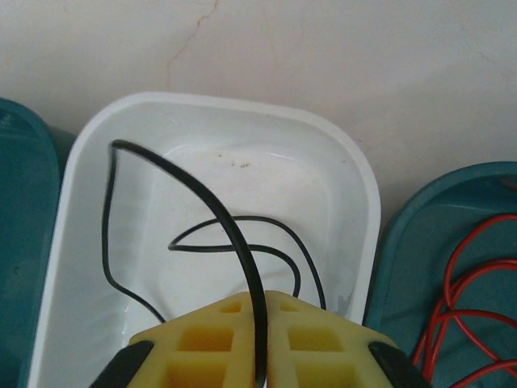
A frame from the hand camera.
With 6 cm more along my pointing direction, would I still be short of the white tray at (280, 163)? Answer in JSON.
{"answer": true}
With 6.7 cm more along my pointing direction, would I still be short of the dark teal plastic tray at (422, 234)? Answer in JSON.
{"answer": true}
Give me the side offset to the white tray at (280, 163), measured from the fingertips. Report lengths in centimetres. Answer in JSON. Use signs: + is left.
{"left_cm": -1.3}
